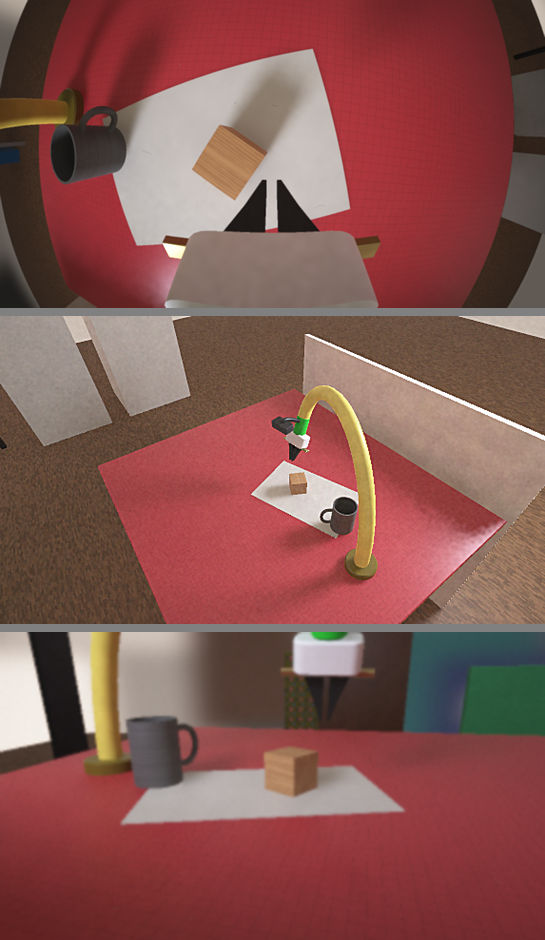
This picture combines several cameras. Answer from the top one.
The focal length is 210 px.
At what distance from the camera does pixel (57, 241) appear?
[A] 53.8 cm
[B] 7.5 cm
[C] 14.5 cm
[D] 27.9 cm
[D] 27.9 cm
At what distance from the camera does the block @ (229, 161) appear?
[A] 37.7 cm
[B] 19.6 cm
[B] 19.6 cm
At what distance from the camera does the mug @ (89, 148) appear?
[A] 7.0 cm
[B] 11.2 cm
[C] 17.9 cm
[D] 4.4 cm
[C] 17.9 cm
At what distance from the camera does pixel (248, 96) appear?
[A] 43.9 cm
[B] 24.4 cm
[B] 24.4 cm
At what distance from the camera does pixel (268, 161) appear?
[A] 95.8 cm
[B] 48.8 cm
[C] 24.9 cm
[C] 24.9 cm
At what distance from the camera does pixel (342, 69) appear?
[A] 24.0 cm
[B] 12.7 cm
[A] 24.0 cm
